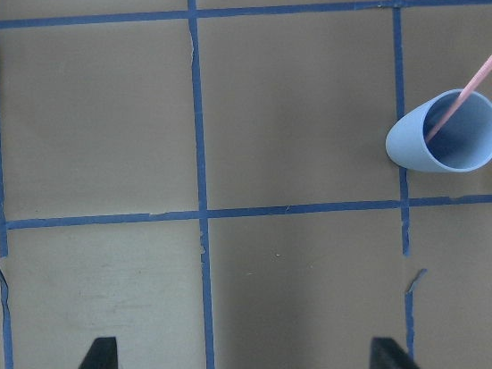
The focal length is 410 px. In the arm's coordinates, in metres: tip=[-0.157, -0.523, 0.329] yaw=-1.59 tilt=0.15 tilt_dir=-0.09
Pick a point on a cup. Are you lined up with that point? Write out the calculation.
Cup: at (461, 147)
Spot straight below the gripper: (219, 258)
Error right in the image ≈ 0.257 m
Error up in the image ≈ 0.117 m
Image right, in the arm's axes = (cos(yaw), sin(yaw)) = (cos(-1.59), sin(-1.59)) = (-0.019, -1.000)
Image up, in the arm's axes = (-sin(yaw), cos(yaw)) = (1.000, -0.019)
Move = error right * image right + error up * image up = 0.257 * (-0.019, -1.000) + 0.117 * (1.000, -0.019) = (0.112, -0.259) m
New position = tip + move = (-0.157, -0.523) + (0.112, -0.259) = (-0.045, -0.782) m
Length of the move = sqrt(0.112^2 + (-0.259)^2) = 0.282 m
Lined up (within 0.02 m)? 0.282 >= 0.02, so no
